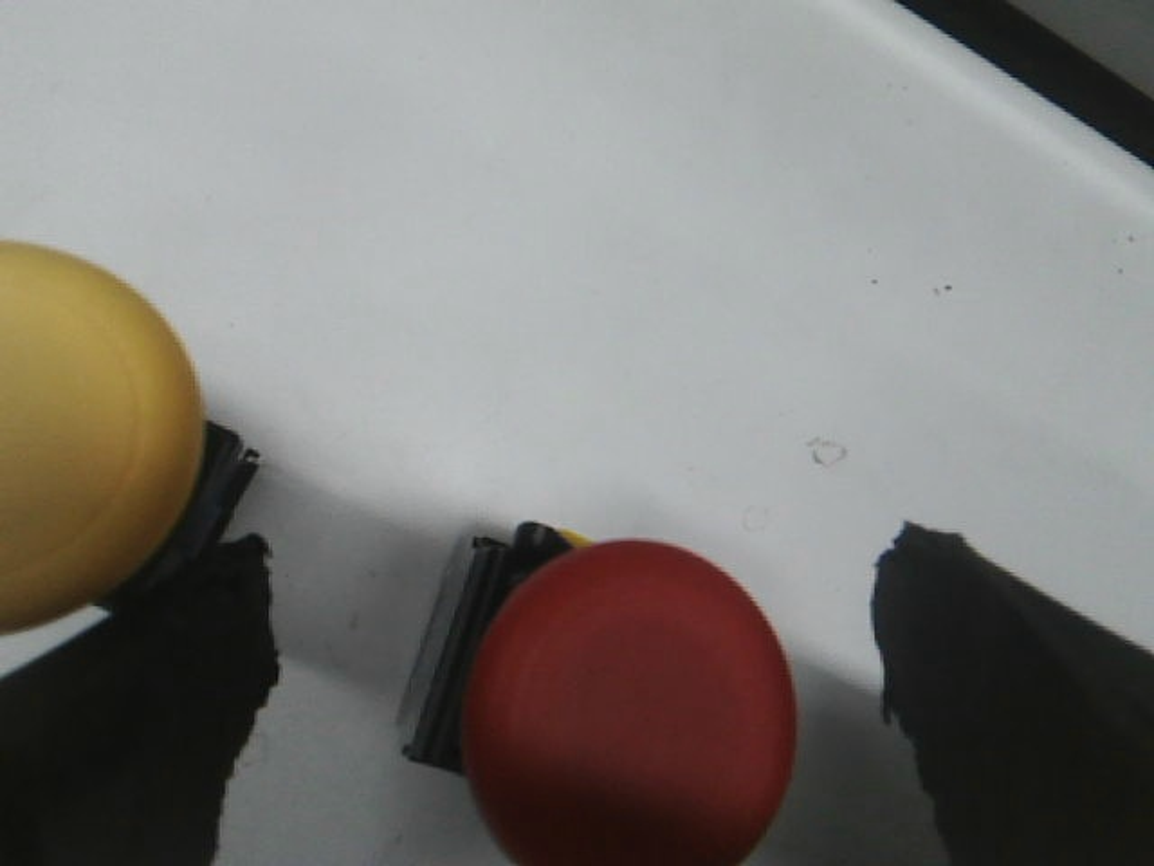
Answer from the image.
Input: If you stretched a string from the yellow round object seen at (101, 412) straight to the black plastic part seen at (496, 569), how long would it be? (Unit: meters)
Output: 0.064 m.
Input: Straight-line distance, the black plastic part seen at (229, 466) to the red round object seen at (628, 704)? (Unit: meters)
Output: 0.070 m.
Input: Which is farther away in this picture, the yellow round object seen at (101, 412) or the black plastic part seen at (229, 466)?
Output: The black plastic part.
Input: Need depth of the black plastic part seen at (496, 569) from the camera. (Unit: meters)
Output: 0.135 m.
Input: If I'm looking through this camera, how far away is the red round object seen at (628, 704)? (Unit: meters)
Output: 0.096 m.
